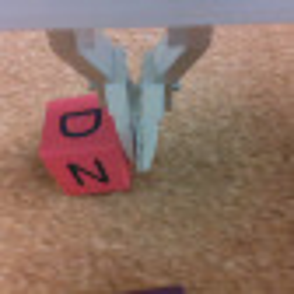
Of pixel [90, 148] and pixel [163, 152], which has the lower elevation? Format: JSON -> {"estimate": "pixel [163, 152]"}
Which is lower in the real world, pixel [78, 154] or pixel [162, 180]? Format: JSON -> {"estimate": "pixel [162, 180]"}
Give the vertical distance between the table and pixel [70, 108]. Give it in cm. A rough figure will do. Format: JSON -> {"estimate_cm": 4}
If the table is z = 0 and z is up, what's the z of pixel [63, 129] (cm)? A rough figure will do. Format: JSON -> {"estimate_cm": 4}
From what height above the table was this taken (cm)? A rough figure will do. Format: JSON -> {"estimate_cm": 17}
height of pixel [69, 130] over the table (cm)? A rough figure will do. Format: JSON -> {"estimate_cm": 4}
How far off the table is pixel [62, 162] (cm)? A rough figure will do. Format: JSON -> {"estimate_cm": 3}
